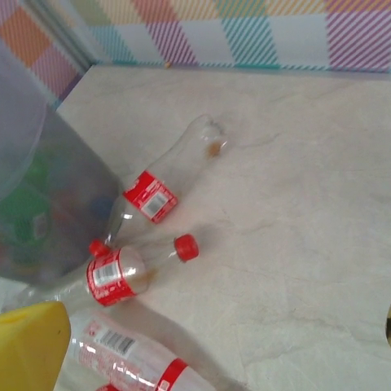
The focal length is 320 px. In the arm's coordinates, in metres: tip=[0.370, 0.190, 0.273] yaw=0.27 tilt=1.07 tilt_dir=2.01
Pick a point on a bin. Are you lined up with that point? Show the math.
Bin: pixel (6, 147)
Going straight down, the gripper lands at: (311, 378)
Gap right in the picture ≈ -0.230 m
Gap up in the picture ≈ 0.181 m
Picture right, in the arm's axes = (cos(yaw), sin(yaw)) = (cos(0.27), sin(0.27)) = (0.964, 0.267)
Picture up, in the arm's axes = (-sin(yaw), cos(yaw)) = (-0.267, 0.964)
Move = gap right · picture right + gap up · picture up = -0.230 · (0.964, 0.267) + 0.181 · (-0.267, 0.964) = (-0.270, 0.113) m
New position = tip + move = (0.370, 0.190) + (-0.270, 0.113) = (0.100, 0.303) m
Length of the move = √((-0.270)² + 0.113²) = 0.293 m
Lined up (within 0.02 m)? 0.293 ≥ 0.02, so no
